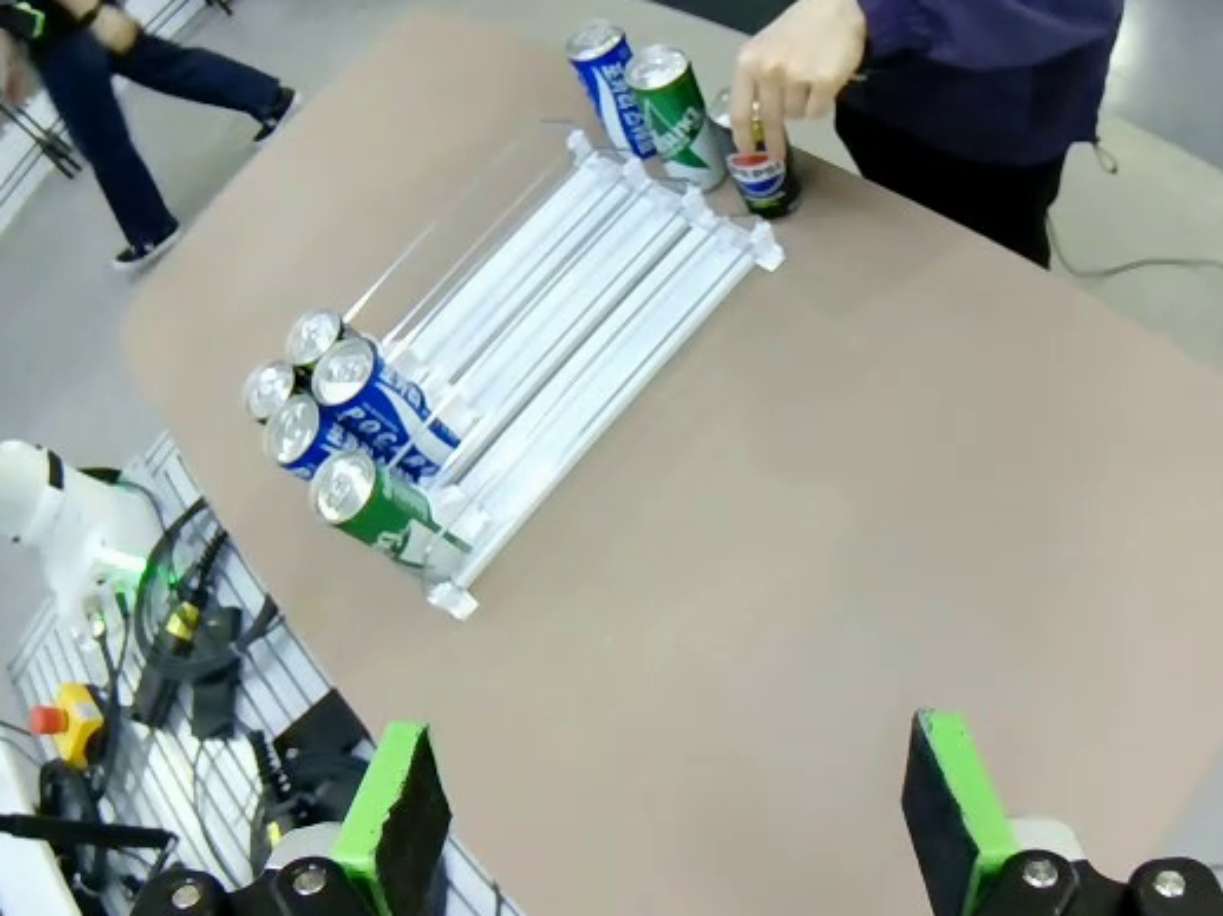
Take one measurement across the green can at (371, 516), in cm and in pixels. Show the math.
Physical size ≈ 5.0 cm
Opposite edges: (357, 540), (396, 475)
Apparent size = √((396 - 357)² + (540 - 475)²) = 76 px
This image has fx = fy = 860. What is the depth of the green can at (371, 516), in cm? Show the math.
Depth = focal length × physical size / apparent size = 860 × 5.0 / 76 = 56.6 cm
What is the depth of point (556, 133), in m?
0.81
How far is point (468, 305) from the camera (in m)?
0.74
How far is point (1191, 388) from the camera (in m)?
0.54
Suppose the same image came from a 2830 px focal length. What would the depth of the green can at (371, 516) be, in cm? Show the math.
Depth = focal length × physical size / apparent size = 2830 × 5.0 / 76 = 186.2 cm
